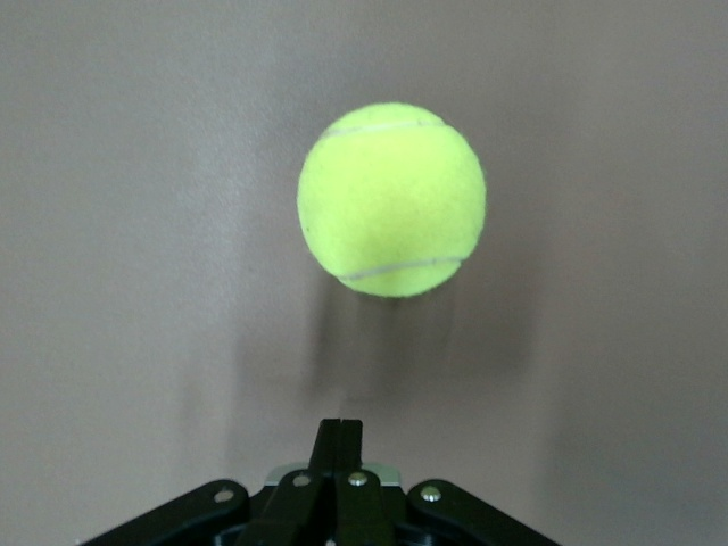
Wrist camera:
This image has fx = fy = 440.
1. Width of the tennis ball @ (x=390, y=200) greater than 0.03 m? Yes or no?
yes
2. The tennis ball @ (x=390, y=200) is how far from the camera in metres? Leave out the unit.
0.126
